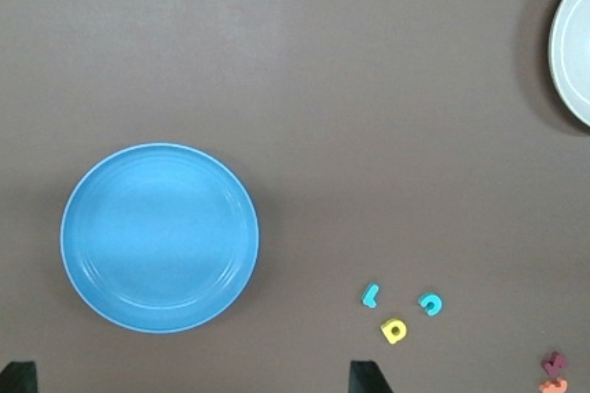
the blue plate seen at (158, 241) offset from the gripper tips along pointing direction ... 0.39 m.
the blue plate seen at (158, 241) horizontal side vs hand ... Left.
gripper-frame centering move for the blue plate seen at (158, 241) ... Left: 0.06 m and down: 0.04 m.
